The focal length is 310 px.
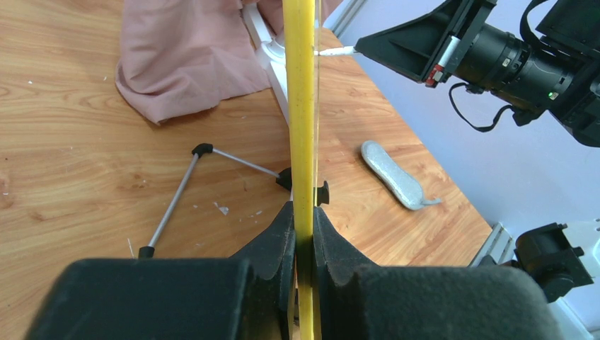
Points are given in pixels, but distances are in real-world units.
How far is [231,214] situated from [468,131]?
0.68 m

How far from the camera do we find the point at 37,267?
201mm

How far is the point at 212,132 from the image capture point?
37.0 centimetres

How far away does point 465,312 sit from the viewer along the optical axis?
1.19 inches

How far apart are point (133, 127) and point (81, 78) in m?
0.07

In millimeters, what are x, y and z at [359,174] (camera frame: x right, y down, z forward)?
(91, 2, 511)

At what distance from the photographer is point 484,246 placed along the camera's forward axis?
62.9 cm

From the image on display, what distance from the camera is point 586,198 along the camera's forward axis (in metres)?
0.64

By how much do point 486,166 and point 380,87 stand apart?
0.36 m

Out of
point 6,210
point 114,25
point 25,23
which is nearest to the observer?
point 6,210

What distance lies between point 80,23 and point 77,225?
26.2 centimetres

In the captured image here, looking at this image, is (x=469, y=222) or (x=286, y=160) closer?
(x=286, y=160)

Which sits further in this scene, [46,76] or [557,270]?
[557,270]

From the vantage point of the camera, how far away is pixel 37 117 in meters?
0.26

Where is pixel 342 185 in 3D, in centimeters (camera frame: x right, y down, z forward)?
(5.6, 1.9, 46.2)

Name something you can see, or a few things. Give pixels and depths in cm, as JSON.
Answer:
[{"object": "grey eraser", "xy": [393, 174], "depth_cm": 54.1}]

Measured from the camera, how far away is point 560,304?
66.2cm

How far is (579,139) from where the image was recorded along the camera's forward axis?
1.035ft
